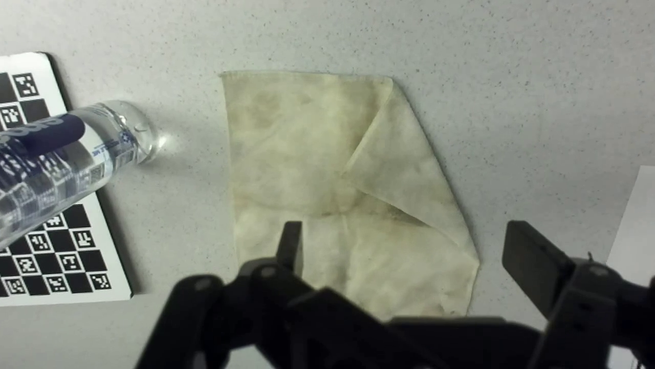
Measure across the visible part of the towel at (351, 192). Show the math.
Real span ≈ 23.8 cm
Endpoints: (233, 202), (448, 185)
Apparent span = √((448 − 233)² + (202 − 185)²) = 216 px
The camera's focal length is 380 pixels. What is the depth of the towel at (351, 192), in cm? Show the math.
Depth = focal length × real span / apparent span = 380 × 23.8 / 216 = 41.9 cm
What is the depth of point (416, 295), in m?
0.458
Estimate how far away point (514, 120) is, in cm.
36.5
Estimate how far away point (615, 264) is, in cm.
41.4
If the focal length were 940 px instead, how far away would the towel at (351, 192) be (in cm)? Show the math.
Depth = focal length × real span / apparent span = 940 × 23.8 / 216 = 103.6 cm
